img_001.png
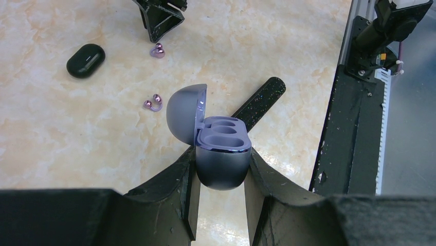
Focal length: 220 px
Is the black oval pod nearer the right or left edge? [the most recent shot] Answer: Left
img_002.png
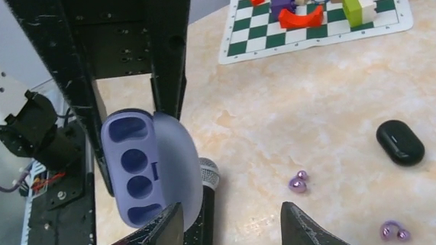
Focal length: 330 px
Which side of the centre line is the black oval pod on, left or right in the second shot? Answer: Right
